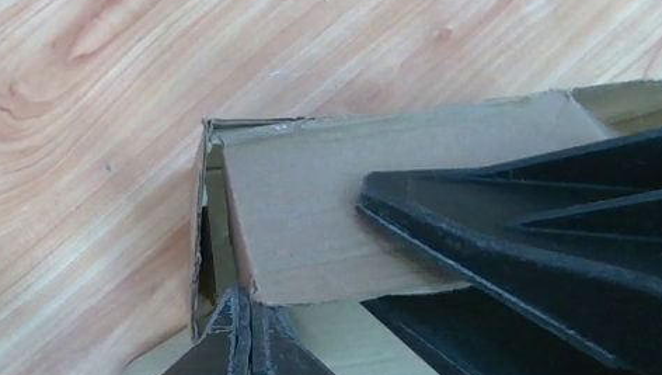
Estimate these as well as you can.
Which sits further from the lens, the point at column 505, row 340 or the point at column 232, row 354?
the point at column 505, row 340

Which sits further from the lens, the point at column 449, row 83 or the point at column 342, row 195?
the point at column 449, row 83

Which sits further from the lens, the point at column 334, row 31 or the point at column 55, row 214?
the point at column 334, row 31

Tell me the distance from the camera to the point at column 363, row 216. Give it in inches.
5.9 inches

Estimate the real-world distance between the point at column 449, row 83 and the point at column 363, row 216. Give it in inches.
6.3 inches

